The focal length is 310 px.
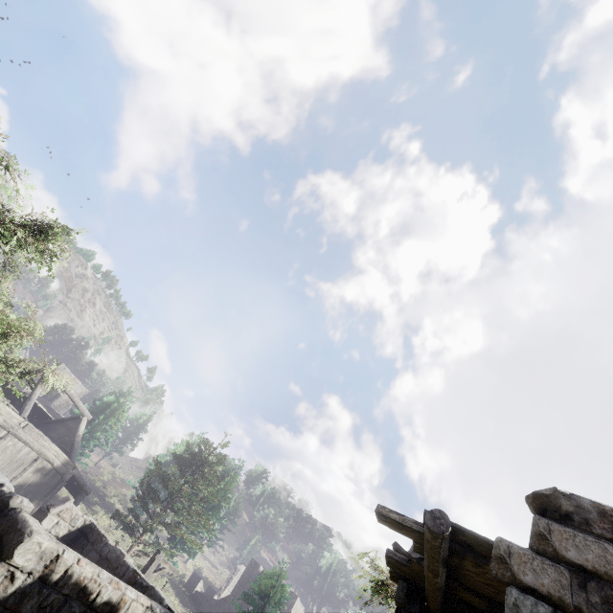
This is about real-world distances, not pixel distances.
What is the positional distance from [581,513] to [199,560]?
184 ft

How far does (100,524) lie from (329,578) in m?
51.1

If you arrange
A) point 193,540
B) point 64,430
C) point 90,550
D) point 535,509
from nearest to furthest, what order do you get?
1. point 535,509
2. point 90,550
3. point 193,540
4. point 64,430

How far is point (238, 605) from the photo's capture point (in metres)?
21.1

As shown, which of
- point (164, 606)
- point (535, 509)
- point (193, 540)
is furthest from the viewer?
point (193, 540)

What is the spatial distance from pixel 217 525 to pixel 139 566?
11.7m

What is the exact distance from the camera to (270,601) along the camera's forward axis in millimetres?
21625

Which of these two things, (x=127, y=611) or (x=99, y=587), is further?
(x=127, y=611)

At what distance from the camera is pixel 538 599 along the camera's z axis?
295 centimetres

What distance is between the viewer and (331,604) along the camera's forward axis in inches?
2259

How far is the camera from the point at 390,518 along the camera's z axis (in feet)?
15.3

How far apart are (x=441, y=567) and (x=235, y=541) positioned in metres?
91.5

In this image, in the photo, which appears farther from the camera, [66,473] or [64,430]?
[64,430]

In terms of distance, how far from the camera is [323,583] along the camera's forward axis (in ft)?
194

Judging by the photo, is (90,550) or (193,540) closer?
(90,550)

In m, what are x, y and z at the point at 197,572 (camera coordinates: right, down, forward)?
(-13.95, 34.12, 39.34)

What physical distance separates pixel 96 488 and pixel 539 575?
2036 inches

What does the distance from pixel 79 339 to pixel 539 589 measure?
9281 centimetres

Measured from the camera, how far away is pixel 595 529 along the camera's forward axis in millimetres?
3279

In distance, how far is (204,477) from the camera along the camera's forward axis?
21.2 metres

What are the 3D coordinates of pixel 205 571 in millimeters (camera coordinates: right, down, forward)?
(-14712, 38559, 44625)

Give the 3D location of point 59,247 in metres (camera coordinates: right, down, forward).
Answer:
(-4.44, -1.06, 5.52)

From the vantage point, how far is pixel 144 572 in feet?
38.2
